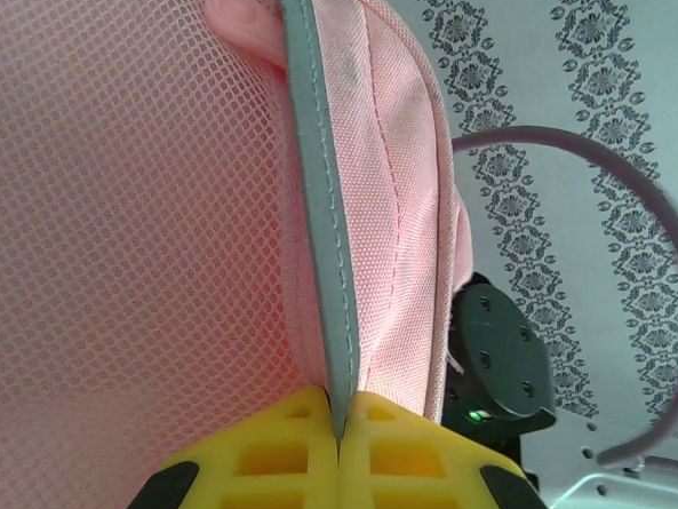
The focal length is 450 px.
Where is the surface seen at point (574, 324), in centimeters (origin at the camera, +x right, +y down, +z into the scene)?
(34.2, 10.1, 65.3)

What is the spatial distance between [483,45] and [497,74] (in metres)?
0.04

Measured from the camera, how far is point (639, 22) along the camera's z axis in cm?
47.5

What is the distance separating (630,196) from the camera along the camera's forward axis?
1.811 ft

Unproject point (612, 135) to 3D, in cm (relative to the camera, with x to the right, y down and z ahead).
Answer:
(32.4, -14.1, 53.0)

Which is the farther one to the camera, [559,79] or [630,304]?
[630,304]

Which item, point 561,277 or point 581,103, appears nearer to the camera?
point 581,103

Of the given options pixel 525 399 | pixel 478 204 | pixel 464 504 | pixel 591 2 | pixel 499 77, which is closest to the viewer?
pixel 464 504

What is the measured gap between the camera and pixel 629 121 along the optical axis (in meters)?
0.52

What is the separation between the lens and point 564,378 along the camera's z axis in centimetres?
69.7

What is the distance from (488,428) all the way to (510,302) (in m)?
0.06

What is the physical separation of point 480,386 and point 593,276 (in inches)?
20.98

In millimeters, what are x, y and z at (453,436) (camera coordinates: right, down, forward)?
(18, 29, 72)

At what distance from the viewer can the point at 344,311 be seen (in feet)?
0.28

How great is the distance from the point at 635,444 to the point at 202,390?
0.26 m

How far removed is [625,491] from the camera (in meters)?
0.24

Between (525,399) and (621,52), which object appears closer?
(525,399)

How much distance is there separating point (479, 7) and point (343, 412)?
1.874 ft

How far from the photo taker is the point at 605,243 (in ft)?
1.93

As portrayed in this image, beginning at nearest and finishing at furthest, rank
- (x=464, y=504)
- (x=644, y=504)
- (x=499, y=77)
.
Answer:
(x=464, y=504), (x=644, y=504), (x=499, y=77)

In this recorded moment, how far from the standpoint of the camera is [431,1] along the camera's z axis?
0.54 metres

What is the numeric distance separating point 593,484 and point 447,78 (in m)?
0.48

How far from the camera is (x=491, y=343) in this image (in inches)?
7.15
